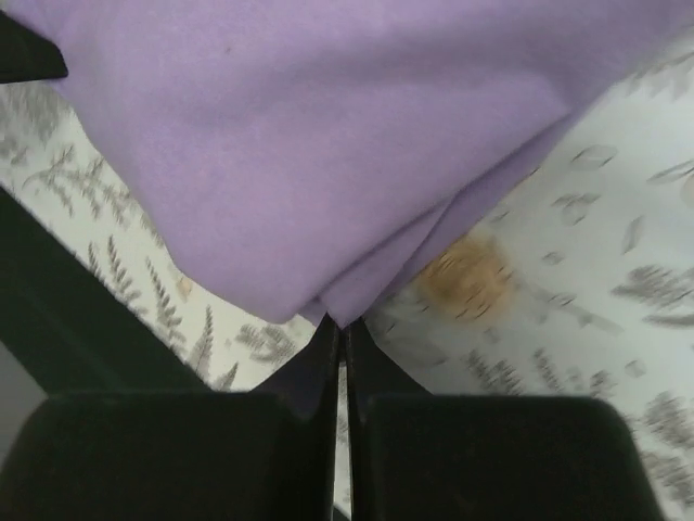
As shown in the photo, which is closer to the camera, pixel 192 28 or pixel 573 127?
pixel 573 127

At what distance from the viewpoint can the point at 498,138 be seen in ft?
0.35

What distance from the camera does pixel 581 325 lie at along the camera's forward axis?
11.6cm

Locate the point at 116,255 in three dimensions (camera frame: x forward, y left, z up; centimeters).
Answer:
(21.8, 11.9, 0.5)

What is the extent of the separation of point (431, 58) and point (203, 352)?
159mm

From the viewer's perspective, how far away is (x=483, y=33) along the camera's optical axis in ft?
0.32

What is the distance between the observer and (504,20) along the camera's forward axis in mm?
96

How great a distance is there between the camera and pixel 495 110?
10.6 centimetres

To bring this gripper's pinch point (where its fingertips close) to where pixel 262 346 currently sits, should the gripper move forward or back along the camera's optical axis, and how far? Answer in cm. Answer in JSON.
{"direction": "forward", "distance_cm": 3.0}

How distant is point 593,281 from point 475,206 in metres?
0.04

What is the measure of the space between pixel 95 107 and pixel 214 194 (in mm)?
71

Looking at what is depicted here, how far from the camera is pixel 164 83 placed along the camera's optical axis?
14.1cm

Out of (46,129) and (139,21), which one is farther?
(46,129)

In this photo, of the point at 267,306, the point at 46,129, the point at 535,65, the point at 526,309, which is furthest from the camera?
the point at 46,129

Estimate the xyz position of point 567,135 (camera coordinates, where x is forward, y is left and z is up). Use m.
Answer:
(0.108, -0.056, 0.033)

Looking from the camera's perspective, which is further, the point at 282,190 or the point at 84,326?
the point at 84,326

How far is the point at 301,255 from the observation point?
5.30 inches

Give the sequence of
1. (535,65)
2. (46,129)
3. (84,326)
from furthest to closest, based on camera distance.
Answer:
(84,326)
(46,129)
(535,65)

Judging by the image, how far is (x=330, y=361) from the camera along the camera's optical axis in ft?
0.32

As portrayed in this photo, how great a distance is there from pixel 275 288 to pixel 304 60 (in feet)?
0.23

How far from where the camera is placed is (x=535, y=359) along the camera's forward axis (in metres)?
0.12

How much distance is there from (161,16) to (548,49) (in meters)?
0.12

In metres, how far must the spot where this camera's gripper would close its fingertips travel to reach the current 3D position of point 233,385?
0.08

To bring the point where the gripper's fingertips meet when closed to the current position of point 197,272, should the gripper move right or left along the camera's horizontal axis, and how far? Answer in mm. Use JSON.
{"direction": "left", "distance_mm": 52}

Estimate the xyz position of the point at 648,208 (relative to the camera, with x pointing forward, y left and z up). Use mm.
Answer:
(103, -74, 14)

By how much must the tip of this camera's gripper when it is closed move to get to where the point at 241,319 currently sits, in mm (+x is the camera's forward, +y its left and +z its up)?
(33, 44, -4)

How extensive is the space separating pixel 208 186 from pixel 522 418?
133 millimetres
